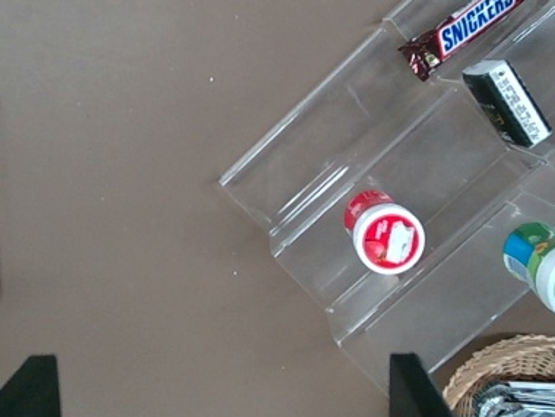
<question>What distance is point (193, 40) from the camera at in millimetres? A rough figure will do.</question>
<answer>Approximately 576mm</answer>
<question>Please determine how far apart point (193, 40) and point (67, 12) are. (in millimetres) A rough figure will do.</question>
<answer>Approximately 130mm</answer>
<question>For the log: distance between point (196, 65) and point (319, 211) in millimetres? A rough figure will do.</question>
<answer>Approximately 195mm</answer>
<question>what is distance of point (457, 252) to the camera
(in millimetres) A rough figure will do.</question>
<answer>Approximately 530mm</answer>
